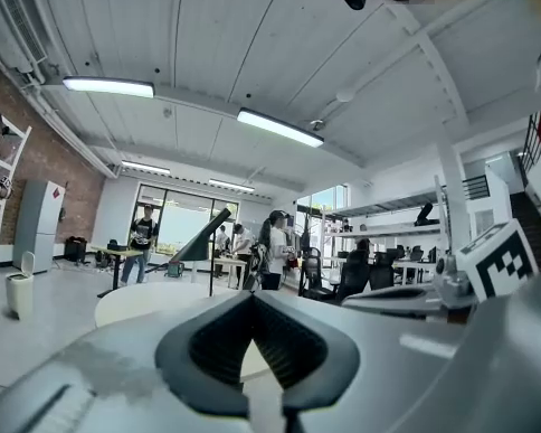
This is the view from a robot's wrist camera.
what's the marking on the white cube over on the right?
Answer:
It has a black and white blocky square pattern, like a fiducial marker.
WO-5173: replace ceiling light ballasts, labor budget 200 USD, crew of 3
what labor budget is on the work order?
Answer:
200 USD
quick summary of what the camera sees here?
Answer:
A wide-angle view of a bright workshop or office with a dark gripper in front, people standing around, tables, chairs, shelving and ceiling lights.
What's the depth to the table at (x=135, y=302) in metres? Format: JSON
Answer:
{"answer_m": 0.63}
